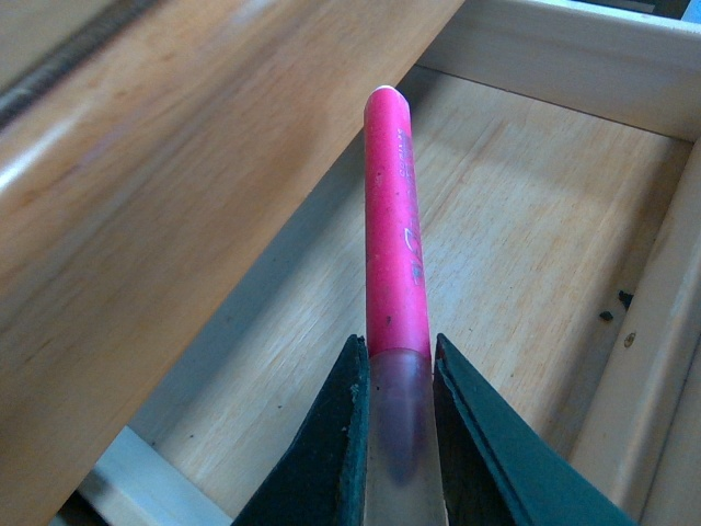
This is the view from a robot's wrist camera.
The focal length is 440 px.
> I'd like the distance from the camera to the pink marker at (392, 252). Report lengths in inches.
approx. 4.5 in
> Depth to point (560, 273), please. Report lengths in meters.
approx. 0.253 m
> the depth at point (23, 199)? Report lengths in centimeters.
approx. 6.8 cm
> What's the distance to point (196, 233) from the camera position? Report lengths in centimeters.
approx. 11.5 cm
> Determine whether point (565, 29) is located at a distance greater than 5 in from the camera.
yes
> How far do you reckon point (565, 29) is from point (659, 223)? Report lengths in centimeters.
approx. 13.2 cm
